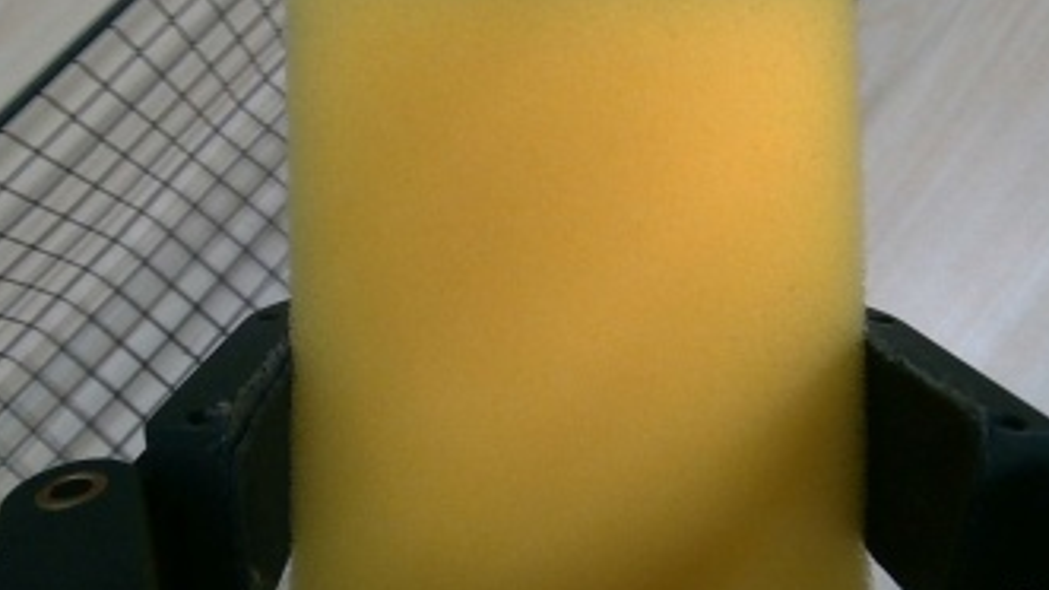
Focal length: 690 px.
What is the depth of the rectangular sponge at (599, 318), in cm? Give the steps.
Actual size ~ 6.4 cm
Endpoints: (292, 322), (859, 316)
Size in the image = sqrt((859 - 292)**2 + (322 - 316)**2) = 567 px
Distance = focal length * actual size / size in the image = 690 * 6.4 / 567 = 7.8 cm
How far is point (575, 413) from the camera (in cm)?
7.2
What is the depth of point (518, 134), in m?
0.070
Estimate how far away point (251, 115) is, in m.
0.251
